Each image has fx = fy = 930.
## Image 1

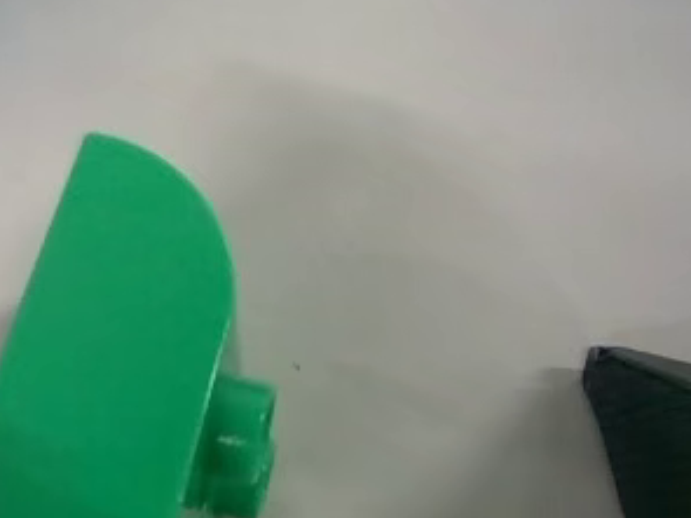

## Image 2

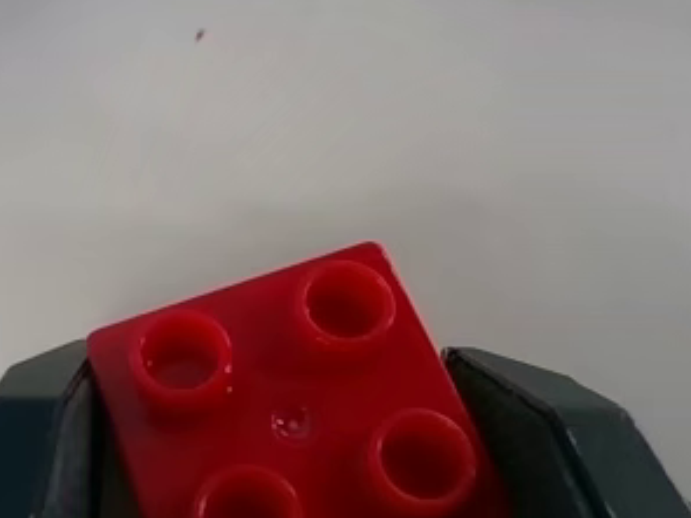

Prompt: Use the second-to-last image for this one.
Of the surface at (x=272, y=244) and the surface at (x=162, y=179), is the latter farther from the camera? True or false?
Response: False.

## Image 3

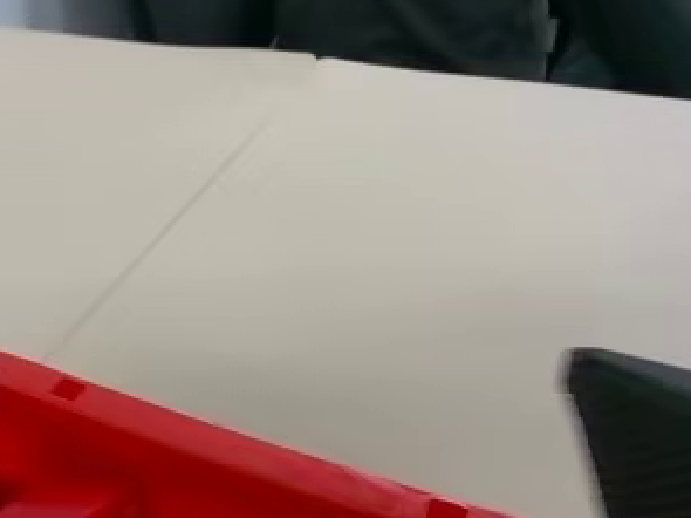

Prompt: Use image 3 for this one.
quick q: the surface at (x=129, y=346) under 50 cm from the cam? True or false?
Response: True.

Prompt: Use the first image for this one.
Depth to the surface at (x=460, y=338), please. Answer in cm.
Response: 11.0 cm, roughly.

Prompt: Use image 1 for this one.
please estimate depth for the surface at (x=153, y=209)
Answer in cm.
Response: I'd estimate 8.8 cm.

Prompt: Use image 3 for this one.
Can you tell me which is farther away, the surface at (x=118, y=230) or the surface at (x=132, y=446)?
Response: My answer is the surface at (x=118, y=230).

